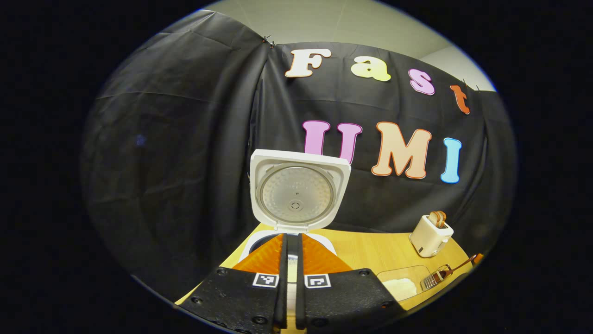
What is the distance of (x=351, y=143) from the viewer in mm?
653

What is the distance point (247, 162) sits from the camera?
2.429 ft

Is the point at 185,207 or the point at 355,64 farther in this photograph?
the point at 355,64

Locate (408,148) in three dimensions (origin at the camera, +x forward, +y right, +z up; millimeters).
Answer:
(554, 541, 118)

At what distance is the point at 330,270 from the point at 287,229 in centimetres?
33.0

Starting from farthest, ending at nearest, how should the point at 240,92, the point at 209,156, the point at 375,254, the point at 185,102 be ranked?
1. the point at 240,92
2. the point at 209,156
3. the point at 375,254
4. the point at 185,102

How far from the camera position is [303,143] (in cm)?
74.3

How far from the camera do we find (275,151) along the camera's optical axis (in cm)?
31.7

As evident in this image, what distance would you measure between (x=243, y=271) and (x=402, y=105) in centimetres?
85.9

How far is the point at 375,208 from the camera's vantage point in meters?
0.644

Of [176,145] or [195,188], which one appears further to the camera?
[195,188]

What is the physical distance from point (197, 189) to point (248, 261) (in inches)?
22.03

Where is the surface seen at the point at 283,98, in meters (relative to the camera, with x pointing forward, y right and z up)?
(0.724, -0.065, 0.447)

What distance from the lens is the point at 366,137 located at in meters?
0.625

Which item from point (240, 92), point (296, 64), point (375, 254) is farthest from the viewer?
point (296, 64)

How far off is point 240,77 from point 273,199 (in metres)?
0.702

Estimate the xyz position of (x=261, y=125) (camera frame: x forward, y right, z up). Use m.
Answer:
(0.711, -0.172, 0.254)

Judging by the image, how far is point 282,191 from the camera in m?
0.342

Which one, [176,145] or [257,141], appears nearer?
[176,145]

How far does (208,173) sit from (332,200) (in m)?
0.516

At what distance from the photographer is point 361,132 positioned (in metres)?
0.631

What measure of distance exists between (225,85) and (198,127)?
266 mm

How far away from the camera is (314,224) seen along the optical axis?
0.375m
